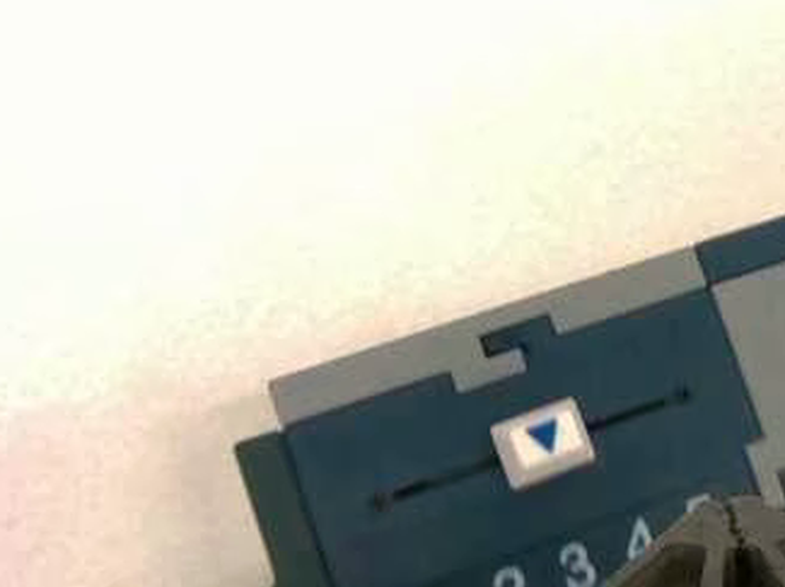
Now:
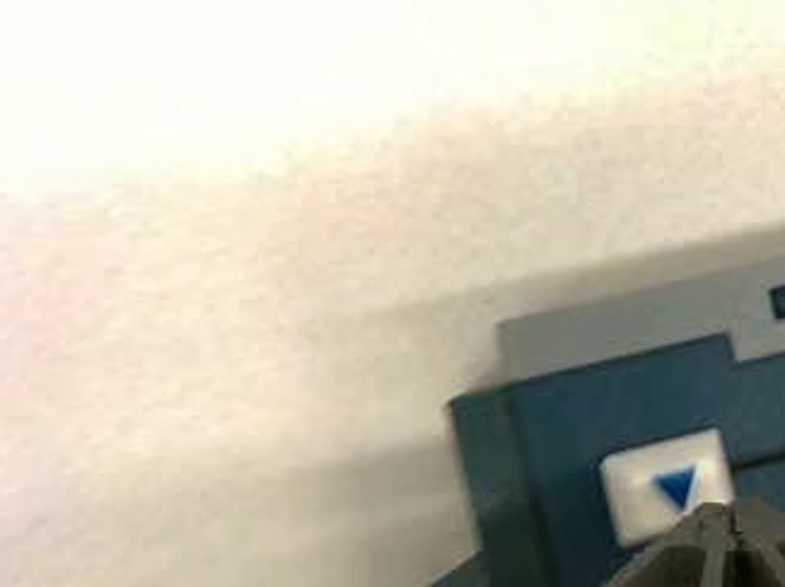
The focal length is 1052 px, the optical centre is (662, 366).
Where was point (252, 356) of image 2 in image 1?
[112, 453]
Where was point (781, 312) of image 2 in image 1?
[490, 352]
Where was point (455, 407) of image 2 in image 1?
[241, 448]
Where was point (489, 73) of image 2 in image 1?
[296, 204]
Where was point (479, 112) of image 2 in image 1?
[290, 236]
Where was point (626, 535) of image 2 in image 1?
[382, 534]
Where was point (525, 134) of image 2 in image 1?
[330, 249]
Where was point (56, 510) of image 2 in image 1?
out of view
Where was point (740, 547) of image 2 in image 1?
on the gripper
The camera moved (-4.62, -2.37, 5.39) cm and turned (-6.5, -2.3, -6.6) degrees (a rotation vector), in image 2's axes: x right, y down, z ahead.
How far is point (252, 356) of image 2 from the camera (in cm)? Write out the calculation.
Match in image 1: (112, 453)
Lens distortion: small
Corrected for the turn = (112, 453) rotated by (6.5, 2.3, 6.6) degrees = (165, 273)
Parallax in x = 165 - 252 = -87 px
Pixels from centre = 165 - 662 = -497 px
Depth = (focal length * move right - pixels from centre * move ahead) / parallax = (1052 * (-4.62) - (-497) * 5.39) / (-87) = (-4860.24 - (-2678.83)) / (-87) = -2181.41 / (-87) = 25.1 cm
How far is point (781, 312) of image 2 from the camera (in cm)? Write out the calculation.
Match in image 1: (490, 352)
Lens distortion: small
Corrected for the turn = (490, 352) rotated by (6.5, 2.3, 6.6) degrees = (541, 215)
Parallax in x = 541 - 781 = -240 px
Pixels from centre = 541 - 662 = -121 px
Depth = (focal length * move right - pixels from centre * move ahead) / parallax = (1052 * (-4.62) - (-121) * 5.39) / (-240) = (-4860.24 - (-652.19)) / (-240) = -4208.05 / (-240) = 17.5 cm
